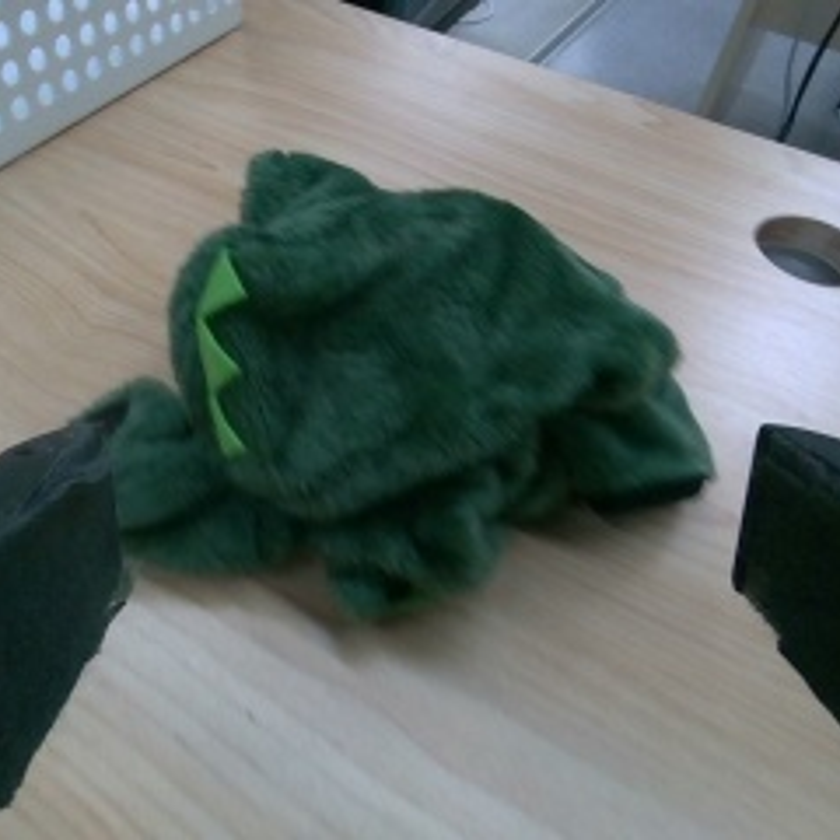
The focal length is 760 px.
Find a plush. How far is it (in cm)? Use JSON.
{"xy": [425, 393], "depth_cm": 18.8}
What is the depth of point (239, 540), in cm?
21.0
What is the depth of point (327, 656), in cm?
20.2
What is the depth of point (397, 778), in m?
0.183
